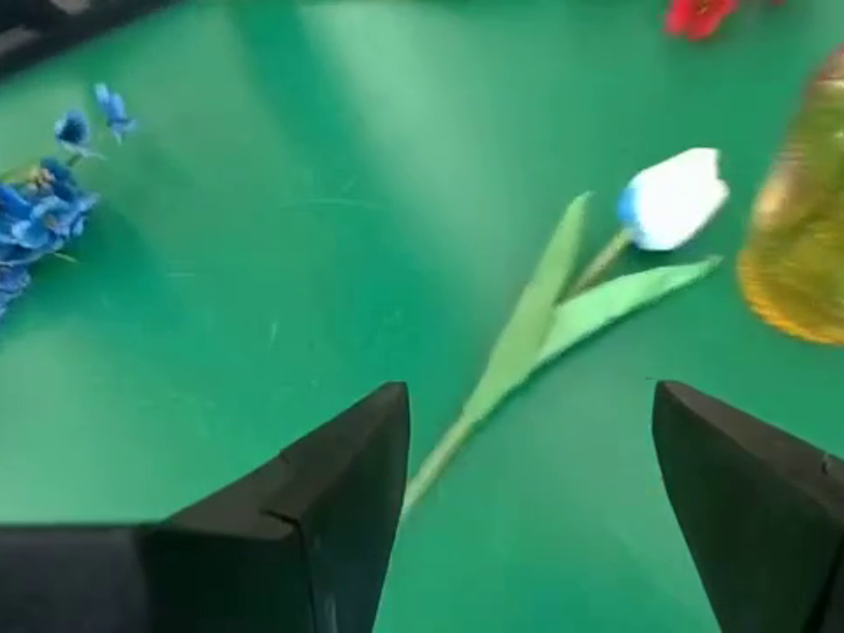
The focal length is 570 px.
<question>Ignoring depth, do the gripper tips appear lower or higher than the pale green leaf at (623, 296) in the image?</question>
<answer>lower</answer>
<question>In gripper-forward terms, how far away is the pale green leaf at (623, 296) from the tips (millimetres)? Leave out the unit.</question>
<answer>129</answer>
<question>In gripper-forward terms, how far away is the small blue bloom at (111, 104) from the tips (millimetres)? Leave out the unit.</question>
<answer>271</answer>
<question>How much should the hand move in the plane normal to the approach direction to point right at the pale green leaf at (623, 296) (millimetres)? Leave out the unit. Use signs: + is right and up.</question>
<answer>51, -21</answer>
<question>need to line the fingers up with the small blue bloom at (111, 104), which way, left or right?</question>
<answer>left</answer>
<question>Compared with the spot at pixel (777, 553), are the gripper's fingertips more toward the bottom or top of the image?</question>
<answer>top</answer>
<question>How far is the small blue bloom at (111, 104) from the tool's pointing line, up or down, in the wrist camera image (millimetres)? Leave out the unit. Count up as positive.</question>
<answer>54</answer>
